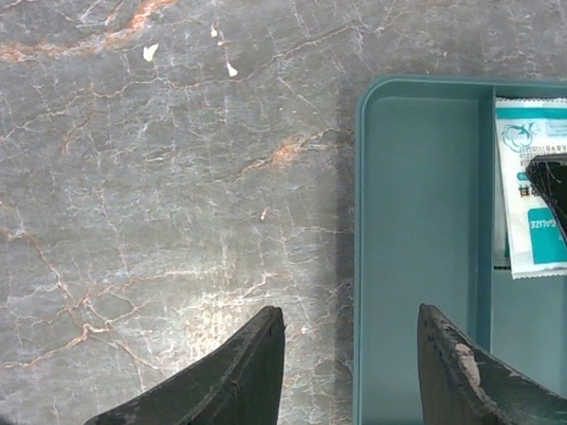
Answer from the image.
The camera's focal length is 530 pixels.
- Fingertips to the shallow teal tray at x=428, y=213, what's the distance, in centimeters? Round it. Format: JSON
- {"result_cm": 18}
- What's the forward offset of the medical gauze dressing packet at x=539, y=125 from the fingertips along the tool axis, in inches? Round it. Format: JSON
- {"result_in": 7}
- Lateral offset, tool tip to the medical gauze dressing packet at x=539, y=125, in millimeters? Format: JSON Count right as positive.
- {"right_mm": 111}
